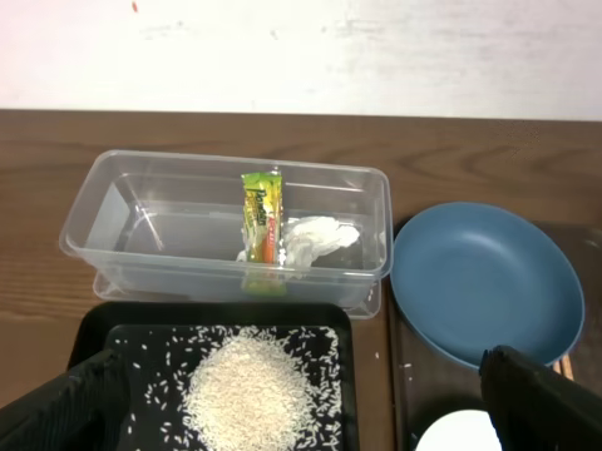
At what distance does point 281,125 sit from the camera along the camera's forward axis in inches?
24.94

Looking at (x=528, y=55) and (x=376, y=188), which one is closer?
(x=376, y=188)

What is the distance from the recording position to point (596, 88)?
0.603 metres

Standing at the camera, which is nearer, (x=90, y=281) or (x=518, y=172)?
(x=90, y=281)

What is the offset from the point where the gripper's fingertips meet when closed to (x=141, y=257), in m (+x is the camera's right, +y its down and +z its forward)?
(-0.148, -0.004, 0.283)

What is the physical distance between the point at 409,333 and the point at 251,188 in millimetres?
233

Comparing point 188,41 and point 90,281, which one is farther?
point 188,41

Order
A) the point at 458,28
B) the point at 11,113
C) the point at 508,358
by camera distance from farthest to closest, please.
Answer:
the point at 11,113 > the point at 458,28 > the point at 508,358

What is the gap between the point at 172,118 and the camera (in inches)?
25.26

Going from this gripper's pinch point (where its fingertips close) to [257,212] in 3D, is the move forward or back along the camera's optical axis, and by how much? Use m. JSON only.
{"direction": "forward", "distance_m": 0.348}

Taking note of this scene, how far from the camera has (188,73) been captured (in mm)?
594

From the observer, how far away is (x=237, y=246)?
0.506 metres

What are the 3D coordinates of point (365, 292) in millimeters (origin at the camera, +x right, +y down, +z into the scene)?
(66, 69, 418)

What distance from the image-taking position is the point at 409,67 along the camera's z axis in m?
0.581

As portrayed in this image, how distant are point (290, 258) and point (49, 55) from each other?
0.458 m

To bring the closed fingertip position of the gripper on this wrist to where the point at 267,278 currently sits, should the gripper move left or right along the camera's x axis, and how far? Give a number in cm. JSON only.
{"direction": "left", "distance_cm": 3.2}

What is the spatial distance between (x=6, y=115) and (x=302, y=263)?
54.5cm

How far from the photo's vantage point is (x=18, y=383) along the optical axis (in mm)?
407

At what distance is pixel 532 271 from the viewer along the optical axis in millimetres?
468

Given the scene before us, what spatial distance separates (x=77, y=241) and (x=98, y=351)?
0.387 feet

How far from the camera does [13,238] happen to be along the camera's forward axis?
50.8cm

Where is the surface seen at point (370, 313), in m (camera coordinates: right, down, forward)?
(0.077, 0.098, 0.451)

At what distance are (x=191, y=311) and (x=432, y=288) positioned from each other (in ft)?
0.889

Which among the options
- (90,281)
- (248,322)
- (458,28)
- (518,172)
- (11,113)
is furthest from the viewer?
(11,113)

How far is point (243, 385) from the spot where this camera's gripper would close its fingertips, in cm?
33.7

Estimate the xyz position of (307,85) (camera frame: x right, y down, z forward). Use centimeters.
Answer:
(1.0, -20.9, 60.9)

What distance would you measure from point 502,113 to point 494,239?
0.259 m
